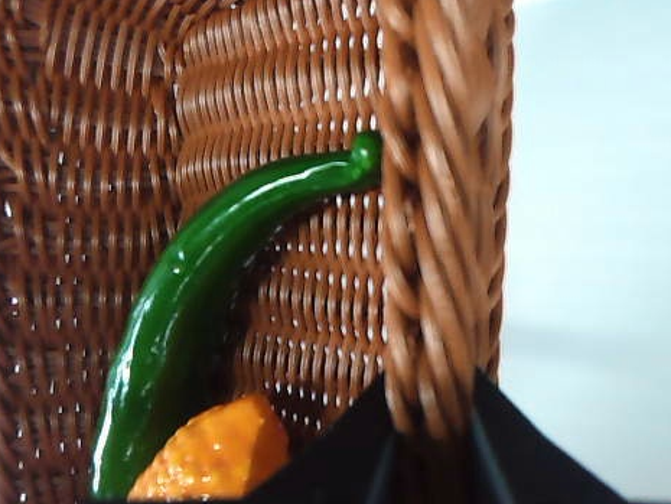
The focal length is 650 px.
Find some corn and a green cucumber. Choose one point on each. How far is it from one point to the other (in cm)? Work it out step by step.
Corn: pixel (218, 454), depth ~ 17.7 cm
Green cucumber: pixel (188, 295), depth ~ 19.6 cm
Difference in the image plane ~ 4.4 cm
Depth difference = 19.6 - 17.7 = 1.9 cm
Straight-line distance = sqrt(difference in the image plane**2 + depth difference**2) = sqrt(4.4**2 + 1.9**2) = 4.8 cm
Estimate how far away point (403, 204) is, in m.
0.103
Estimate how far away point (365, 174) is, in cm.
17.6
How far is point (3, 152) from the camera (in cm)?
21.3
